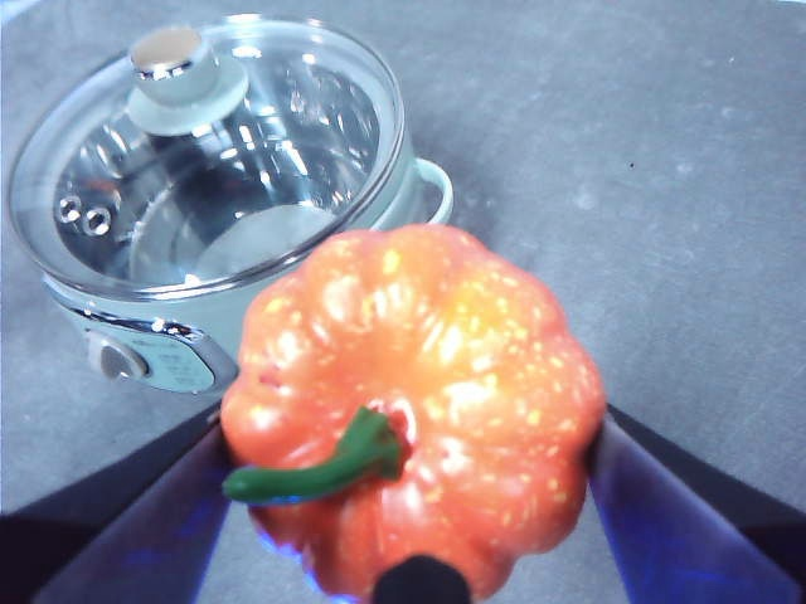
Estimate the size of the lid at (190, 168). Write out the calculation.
Real size: about 23.8 cm
Edge pixels: (44, 267), (368, 48)
Size in pixels = sqrt((368 - 44)^2 + (267 - 48)^2) = 391 px
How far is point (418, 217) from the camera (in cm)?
35.5
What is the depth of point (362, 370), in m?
0.101
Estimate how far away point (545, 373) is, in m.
0.097
